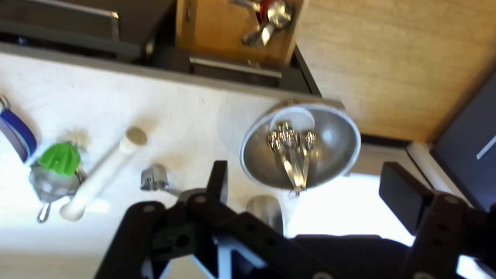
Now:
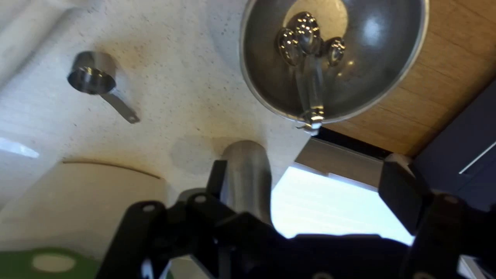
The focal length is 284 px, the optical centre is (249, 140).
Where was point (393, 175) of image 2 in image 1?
on the gripper
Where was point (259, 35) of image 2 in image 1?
[255, 141]
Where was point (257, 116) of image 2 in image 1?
hidden
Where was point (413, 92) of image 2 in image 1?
[421, 85]
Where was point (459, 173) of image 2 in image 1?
[477, 156]
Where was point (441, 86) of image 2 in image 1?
[449, 75]
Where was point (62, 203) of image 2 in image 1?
hidden
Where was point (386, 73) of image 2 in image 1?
[344, 155]
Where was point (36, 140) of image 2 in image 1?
[119, 216]
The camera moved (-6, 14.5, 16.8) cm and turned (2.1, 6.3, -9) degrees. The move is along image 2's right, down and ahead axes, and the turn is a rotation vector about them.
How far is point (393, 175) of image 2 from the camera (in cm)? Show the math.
Match in image 1: it moves with the camera, so can't triangulate
Depth ~ 14.6 cm
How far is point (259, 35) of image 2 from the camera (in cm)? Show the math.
Match in image 1: (255, 141)
Lens distortion: small
Without the rotation = (255, 141) rotated by (-2.1, -6.3, 9) degrees = (223, 150)
Disparity in y = 150 - 35 = 115 px
Pixels from centre = 150 - 140 = 10 px
Depth = (focal length * move down - pixels from centre * move ahead) / disparity = (284 * 14.5 - 10 * 16.8) / 115 = (4118 - 168) / 115 = 3950 / 115 = 34.3 cm
